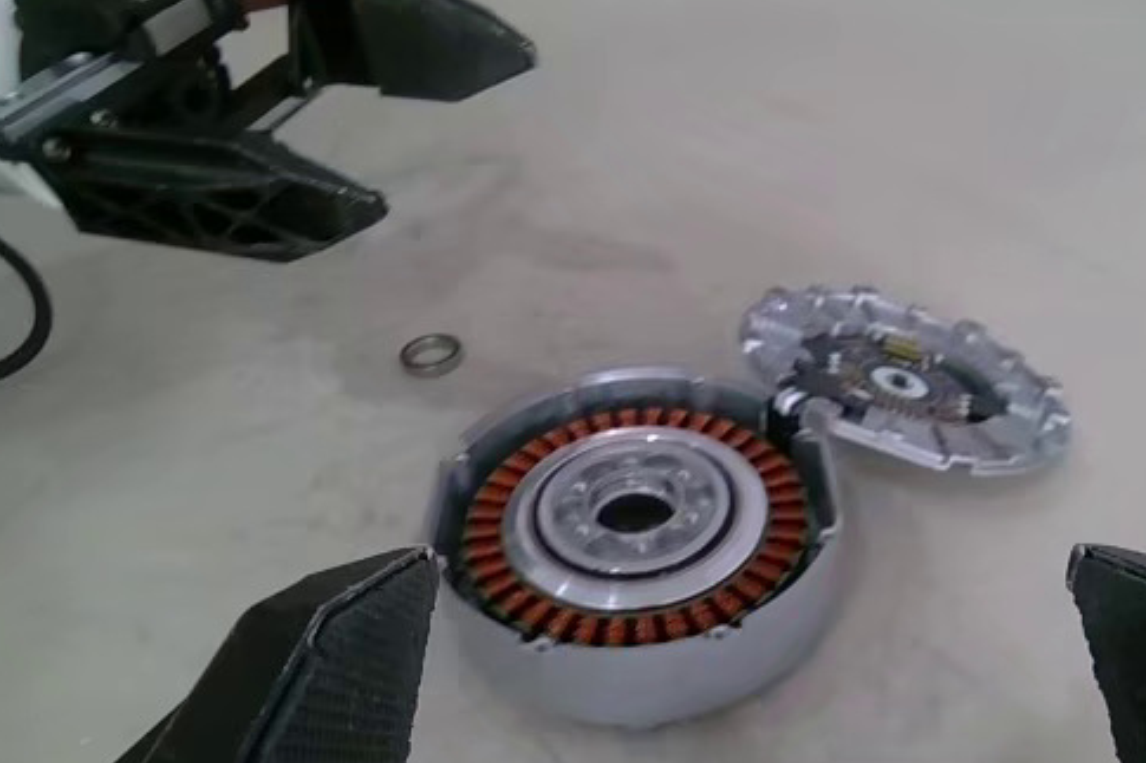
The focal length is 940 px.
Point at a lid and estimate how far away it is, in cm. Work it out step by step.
Pixel: (925, 388)
Edges: (743, 327), (1069, 433)
Span in the image = √((1069 - 743)² + (433 - 327)²) = 343 px
Real span ≈ 8.9 cm
Depth = focal length × real span / span in the image = 940 × 8.9 / 343 = 24.4 cm
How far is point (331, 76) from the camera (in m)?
0.270
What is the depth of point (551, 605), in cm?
19.3
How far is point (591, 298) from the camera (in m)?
0.313
